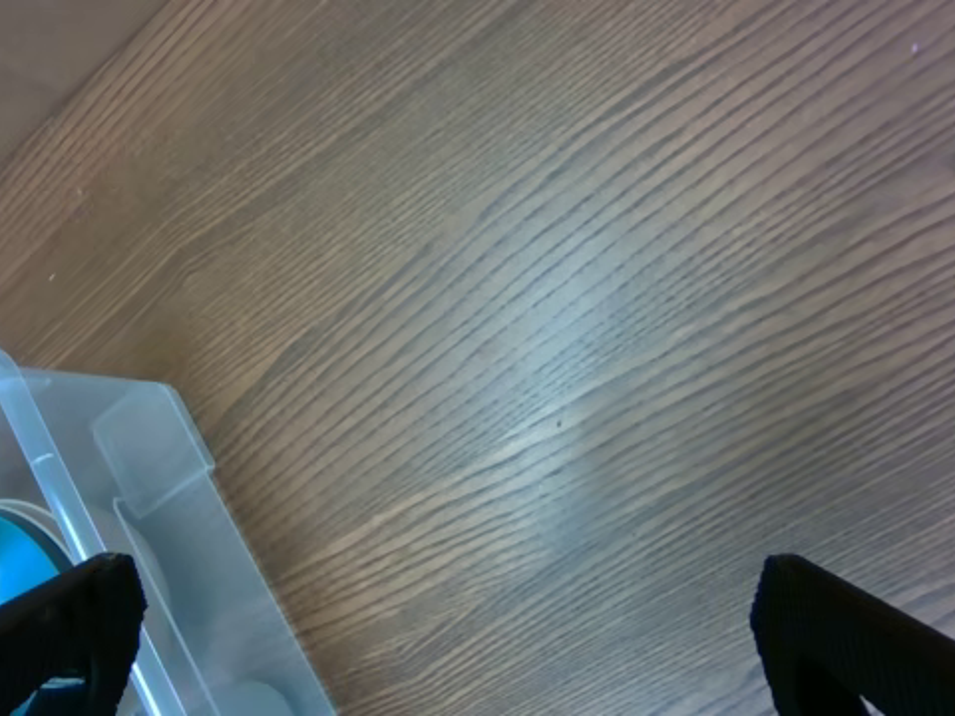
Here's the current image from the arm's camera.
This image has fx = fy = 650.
What's the camera's distance to the container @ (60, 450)?
A. 61.1 cm B. 123.6 cm C. 30.2 cm
Answer: C.
how much to nudge the hand left or right for the container
A. left: 17.9 cm B. right: 17.9 cm
Answer: A.
